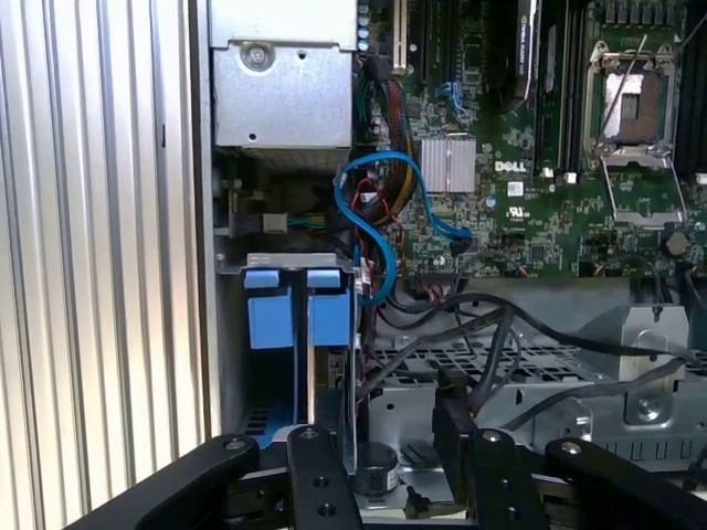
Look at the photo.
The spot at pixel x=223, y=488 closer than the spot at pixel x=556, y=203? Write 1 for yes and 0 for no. 1
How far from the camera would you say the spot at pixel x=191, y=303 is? 14.1 in
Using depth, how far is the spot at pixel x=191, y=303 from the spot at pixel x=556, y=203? 12.4 in
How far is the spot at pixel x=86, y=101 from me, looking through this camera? 13.1 in
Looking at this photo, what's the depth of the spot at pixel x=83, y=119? 13.2 in
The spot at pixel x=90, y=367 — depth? 14.0 in
